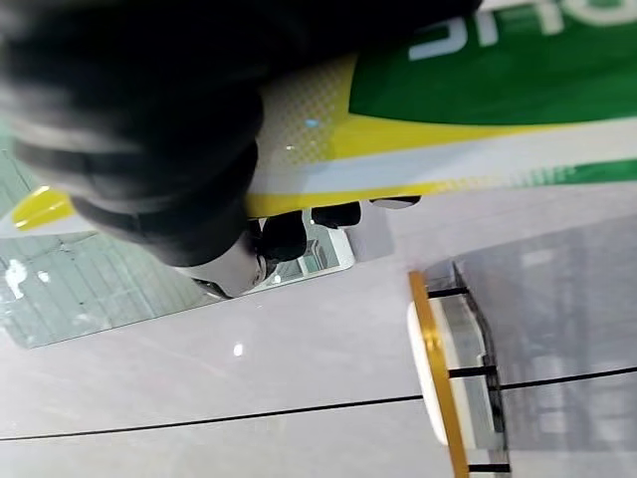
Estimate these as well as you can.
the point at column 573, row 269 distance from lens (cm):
37
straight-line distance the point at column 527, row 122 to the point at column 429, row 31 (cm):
3
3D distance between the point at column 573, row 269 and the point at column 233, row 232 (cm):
43
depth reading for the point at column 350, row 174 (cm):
8
